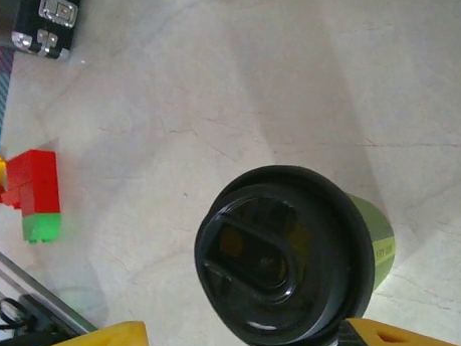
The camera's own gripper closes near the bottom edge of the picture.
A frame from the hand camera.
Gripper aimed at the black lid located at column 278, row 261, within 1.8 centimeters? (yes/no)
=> No.
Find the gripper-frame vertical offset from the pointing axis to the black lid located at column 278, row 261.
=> 0.031 meters down.
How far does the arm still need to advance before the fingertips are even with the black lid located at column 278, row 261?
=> 0.074 meters.
